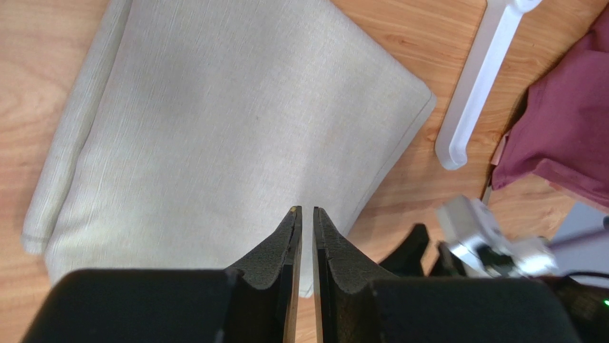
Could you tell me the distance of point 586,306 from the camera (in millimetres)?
207

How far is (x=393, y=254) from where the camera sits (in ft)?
0.960

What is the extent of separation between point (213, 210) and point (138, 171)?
0.212ft

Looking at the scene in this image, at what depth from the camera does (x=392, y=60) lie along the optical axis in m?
0.262

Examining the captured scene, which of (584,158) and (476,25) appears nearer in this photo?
(476,25)

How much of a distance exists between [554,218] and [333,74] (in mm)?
671

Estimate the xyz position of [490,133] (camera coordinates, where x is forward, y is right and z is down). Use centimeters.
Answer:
(38.4, 22.8, -5.1)

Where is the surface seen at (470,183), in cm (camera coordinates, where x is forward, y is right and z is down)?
(41.8, 22.0, 1.2)

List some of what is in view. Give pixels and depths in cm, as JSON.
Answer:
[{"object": "cloth", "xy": [214, 129], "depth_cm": 21.8}]

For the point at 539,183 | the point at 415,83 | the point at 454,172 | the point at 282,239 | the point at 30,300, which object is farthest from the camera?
the point at 539,183

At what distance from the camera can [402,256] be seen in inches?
11.07

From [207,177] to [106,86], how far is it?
0.287 ft

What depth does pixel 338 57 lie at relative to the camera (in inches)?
9.33

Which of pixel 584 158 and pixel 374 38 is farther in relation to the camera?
pixel 584 158

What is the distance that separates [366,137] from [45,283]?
274 mm

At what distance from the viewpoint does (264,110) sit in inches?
9.04

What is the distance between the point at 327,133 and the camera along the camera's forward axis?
10.50 inches

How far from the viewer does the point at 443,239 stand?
1.504 ft
